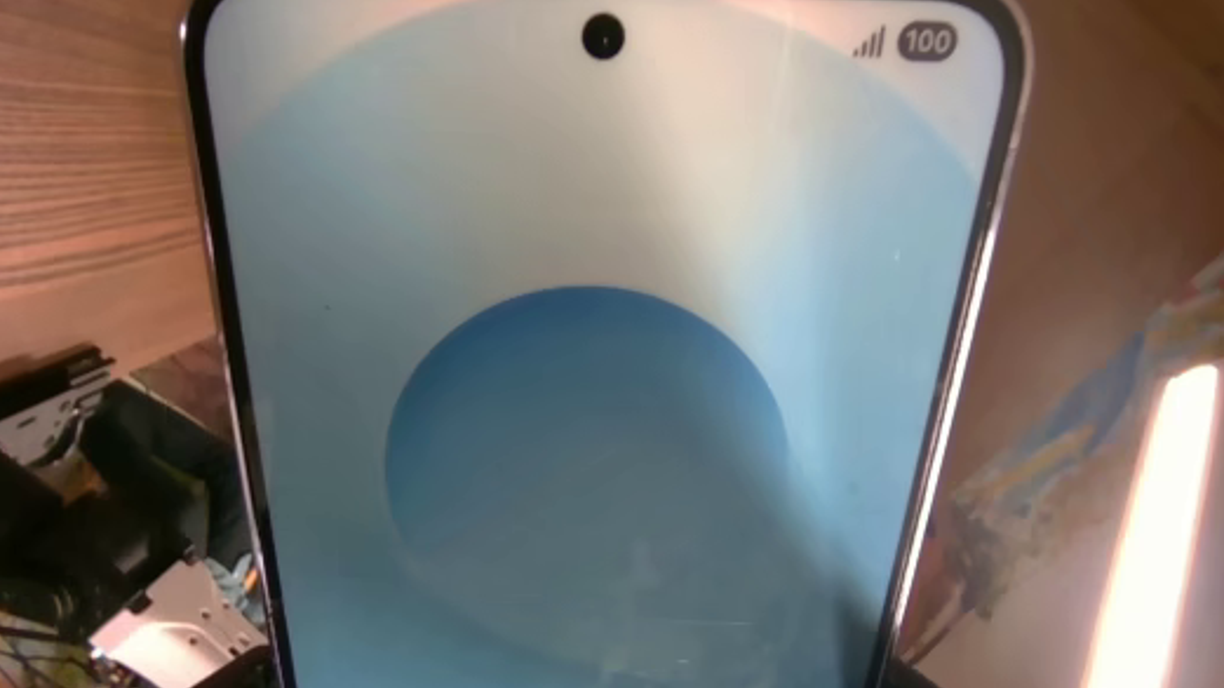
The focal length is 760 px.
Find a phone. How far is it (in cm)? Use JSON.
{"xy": [604, 217], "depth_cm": 6.6}
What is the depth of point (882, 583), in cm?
8.0
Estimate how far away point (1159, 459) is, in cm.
210.4
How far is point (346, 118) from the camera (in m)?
0.064
